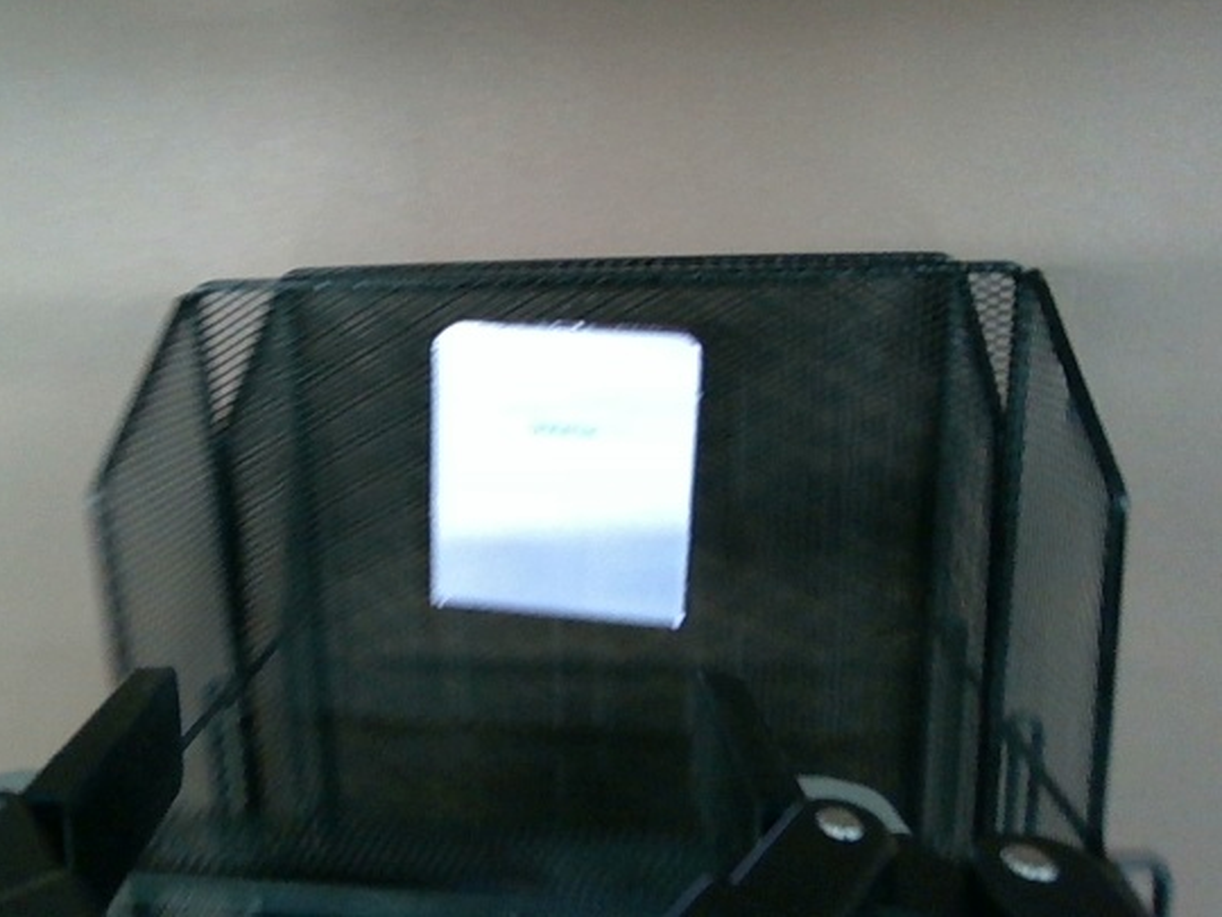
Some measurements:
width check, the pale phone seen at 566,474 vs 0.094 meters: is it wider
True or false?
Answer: False.
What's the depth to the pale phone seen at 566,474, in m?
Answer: Approximately 0.250 meters.
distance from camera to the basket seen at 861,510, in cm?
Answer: Approximately 32.0 centimeters.
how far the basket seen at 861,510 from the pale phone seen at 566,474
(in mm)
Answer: Approximately 135 millimeters.
